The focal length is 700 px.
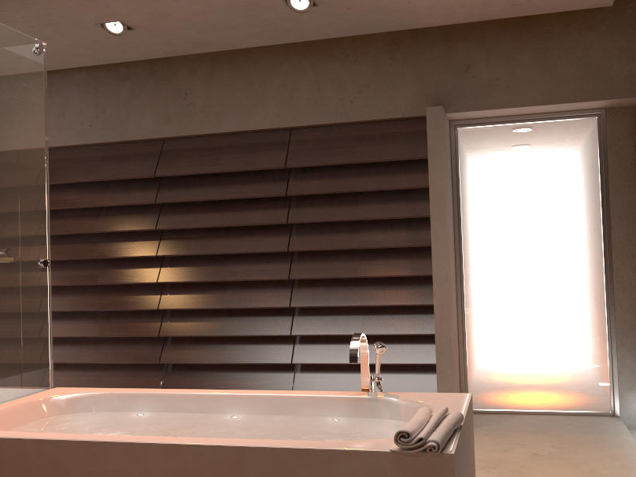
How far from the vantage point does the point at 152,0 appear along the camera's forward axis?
376 cm

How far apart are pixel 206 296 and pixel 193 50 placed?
1679 mm

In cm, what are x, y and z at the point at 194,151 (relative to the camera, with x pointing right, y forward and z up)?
(-89, 503, 62)

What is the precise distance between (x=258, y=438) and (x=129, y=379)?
8.82ft

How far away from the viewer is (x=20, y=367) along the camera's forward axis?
3238 millimetres

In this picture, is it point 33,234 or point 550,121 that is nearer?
point 33,234

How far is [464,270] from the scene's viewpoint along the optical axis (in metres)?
4.75

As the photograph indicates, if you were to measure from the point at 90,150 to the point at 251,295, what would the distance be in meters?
1.71

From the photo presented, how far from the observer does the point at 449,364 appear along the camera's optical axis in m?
4.25

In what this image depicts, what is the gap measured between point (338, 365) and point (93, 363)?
1.83 metres

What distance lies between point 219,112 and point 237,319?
147 cm

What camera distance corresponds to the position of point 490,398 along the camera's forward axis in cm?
469

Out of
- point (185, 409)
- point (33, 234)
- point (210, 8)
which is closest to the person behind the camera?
point (185, 409)

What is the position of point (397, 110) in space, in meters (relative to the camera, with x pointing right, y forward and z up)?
(0.53, 4.62, 0.85)

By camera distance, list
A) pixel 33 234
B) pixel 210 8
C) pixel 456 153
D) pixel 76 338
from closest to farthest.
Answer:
pixel 33 234
pixel 210 8
pixel 456 153
pixel 76 338

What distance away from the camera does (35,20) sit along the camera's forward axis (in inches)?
159

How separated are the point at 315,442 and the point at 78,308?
3.42 m

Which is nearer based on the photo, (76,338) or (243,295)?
(243,295)

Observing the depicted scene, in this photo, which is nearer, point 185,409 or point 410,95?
point 185,409

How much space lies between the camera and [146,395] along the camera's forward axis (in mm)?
3223

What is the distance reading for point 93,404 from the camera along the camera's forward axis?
325cm

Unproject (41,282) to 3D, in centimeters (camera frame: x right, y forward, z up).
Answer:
(-133, 340, -21)

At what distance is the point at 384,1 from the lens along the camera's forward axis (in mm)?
3862
